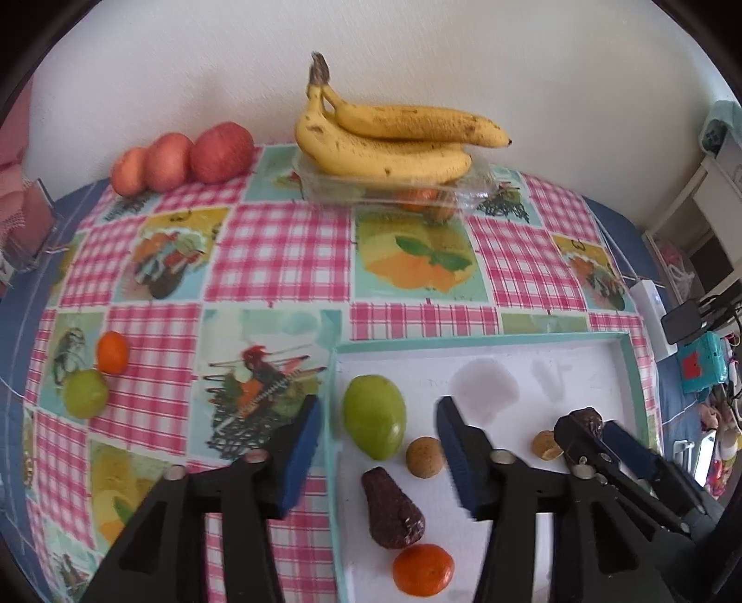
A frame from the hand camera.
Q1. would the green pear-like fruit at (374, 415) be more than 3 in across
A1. no

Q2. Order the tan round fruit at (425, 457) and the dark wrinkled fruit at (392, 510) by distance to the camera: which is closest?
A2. The dark wrinkled fruit sits closer.

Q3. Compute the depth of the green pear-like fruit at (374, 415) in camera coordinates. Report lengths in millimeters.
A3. Roughly 153 mm.

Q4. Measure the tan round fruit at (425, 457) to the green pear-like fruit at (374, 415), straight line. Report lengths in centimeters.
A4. Best guess: 4.2 cm.

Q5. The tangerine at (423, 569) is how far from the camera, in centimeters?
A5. The depth is 11.8 cm.

